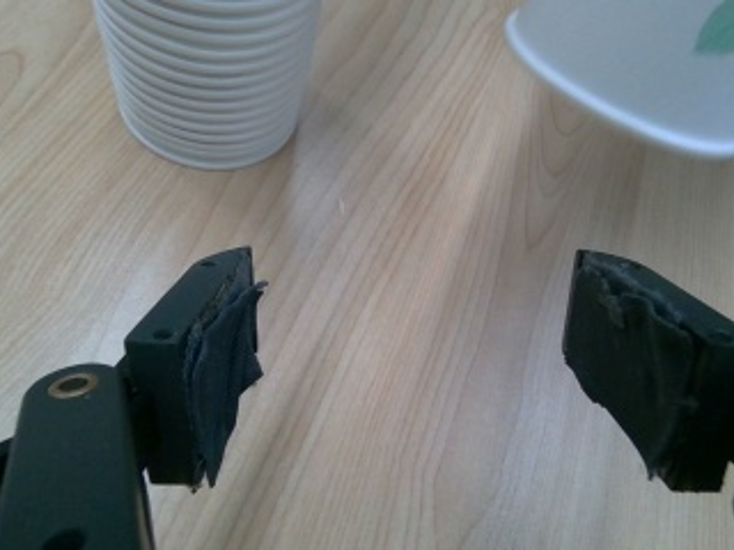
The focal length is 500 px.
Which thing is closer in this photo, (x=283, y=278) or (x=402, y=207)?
(x=283, y=278)

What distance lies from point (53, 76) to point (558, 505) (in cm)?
24.5

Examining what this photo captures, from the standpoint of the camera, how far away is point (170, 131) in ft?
0.573

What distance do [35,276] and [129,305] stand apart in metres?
0.031

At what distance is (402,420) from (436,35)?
0.662 ft

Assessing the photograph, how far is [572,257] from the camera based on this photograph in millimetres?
218

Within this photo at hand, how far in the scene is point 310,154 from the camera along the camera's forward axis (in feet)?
0.677

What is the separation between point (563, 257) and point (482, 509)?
0.111 metres

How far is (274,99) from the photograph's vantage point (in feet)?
0.569

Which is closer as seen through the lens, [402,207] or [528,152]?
[402,207]

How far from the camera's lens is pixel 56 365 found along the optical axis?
14.7 centimetres

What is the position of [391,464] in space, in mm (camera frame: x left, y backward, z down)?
(-8, -159, 61)

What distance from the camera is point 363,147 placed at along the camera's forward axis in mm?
215

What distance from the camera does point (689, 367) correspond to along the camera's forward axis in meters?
0.062

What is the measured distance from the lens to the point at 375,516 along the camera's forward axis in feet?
0.495

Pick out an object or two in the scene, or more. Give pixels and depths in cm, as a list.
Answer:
- held cup [668, 63]: 10.7 cm

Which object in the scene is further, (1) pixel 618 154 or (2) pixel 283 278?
(1) pixel 618 154

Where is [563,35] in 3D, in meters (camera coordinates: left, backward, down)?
(-0.046, -0.117, -0.056)
